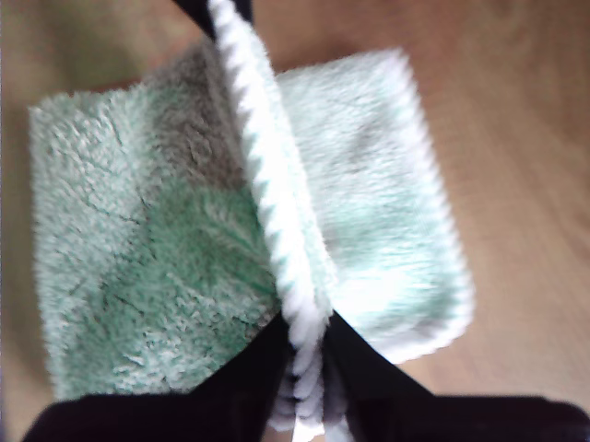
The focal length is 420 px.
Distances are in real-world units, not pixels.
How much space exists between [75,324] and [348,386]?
11.4 centimetres

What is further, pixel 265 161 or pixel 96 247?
pixel 96 247

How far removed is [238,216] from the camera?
144 millimetres

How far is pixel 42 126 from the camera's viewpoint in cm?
16.2

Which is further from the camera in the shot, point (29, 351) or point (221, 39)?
point (29, 351)

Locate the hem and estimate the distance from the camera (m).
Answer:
(267, 184), 0.111 m

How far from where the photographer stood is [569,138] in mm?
206

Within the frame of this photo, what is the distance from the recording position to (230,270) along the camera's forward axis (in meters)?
0.143

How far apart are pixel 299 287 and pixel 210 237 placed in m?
0.054

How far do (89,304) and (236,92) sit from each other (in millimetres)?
94

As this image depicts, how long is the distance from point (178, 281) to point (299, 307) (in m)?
0.059

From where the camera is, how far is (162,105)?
0.159 m

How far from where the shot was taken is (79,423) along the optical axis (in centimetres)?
5.2

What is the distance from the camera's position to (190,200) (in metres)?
0.152

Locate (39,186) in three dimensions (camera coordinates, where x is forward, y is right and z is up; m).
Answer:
(0.159, -0.100, 0.014)

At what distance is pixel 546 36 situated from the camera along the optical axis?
213mm

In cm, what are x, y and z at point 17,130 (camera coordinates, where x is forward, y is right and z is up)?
(18.3, -12.4, 4.1)

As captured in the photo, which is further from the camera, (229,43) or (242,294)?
(242,294)
